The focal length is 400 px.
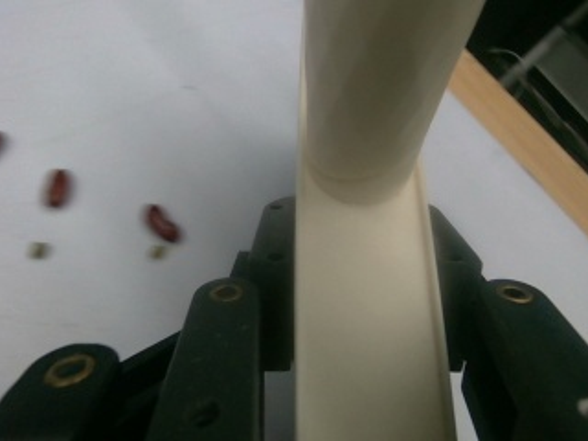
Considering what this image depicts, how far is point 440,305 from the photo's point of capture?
0.074 m

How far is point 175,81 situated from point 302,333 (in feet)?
0.474

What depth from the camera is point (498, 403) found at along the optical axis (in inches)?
2.40

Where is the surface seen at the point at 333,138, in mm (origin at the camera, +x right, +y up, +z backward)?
(8, 16, -80)

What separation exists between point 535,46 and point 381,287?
5.095 feet

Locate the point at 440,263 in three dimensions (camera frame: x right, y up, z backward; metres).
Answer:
(0.031, -0.009, -0.082)

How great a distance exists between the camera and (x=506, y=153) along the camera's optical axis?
0.247 metres

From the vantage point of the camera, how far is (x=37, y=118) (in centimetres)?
15.0

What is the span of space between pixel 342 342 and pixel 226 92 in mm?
146

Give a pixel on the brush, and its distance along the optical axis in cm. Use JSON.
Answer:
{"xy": [368, 228], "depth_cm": 8.5}

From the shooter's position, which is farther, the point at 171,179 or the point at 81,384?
the point at 171,179

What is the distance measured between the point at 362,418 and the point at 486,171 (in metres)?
0.203

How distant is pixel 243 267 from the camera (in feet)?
0.282

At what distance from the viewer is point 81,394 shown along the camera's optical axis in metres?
0.055

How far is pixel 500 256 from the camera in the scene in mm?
203

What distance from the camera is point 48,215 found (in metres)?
0.136

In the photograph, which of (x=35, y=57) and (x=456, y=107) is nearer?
(x=35, y=57)

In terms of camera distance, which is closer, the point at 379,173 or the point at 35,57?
the point at 379,173
